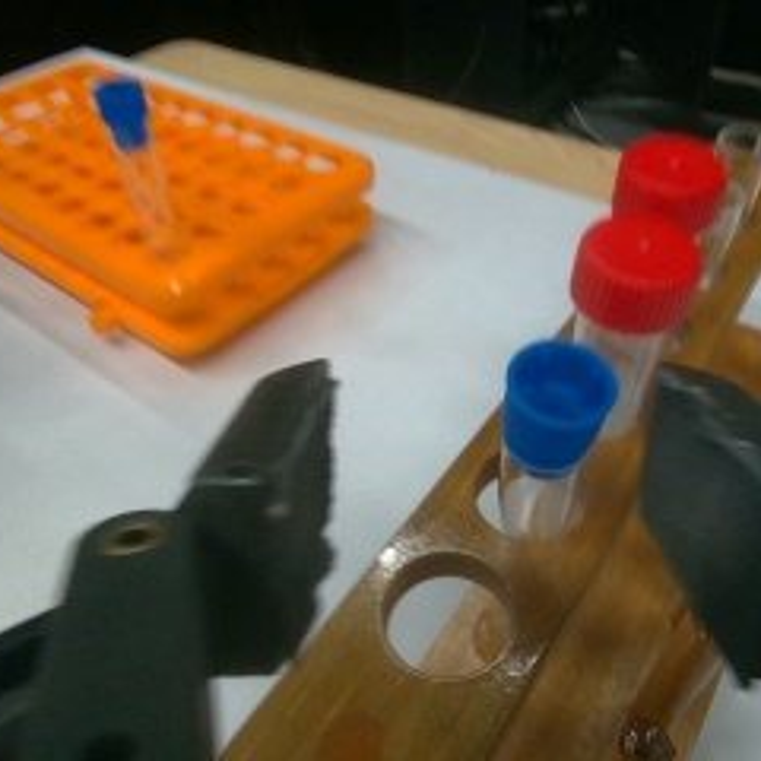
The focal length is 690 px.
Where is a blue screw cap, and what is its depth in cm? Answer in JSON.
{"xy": [559, 372], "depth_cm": 10.5}
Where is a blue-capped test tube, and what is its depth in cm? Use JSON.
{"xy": [122, 96], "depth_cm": 22.1}
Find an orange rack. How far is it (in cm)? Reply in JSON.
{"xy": [7, 150], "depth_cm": 33.9}
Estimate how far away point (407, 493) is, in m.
0.241
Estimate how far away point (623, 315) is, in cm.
11.4
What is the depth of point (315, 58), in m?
1.590
